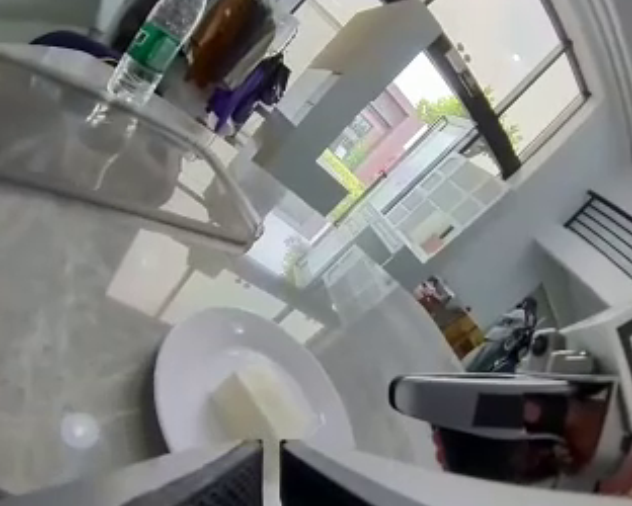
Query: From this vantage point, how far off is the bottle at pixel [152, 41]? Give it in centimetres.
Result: 34.0 cm
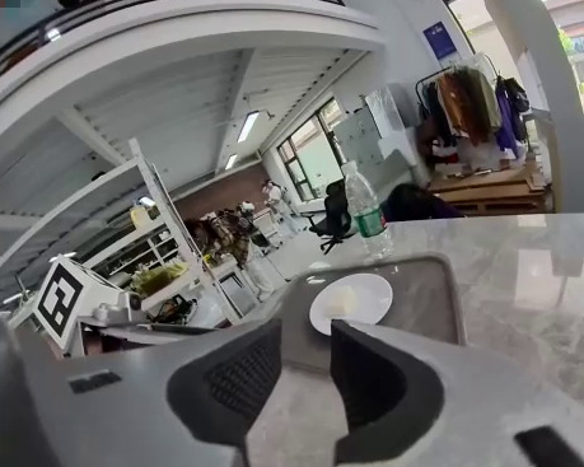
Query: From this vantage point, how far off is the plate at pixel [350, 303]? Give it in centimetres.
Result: 32.4 cm
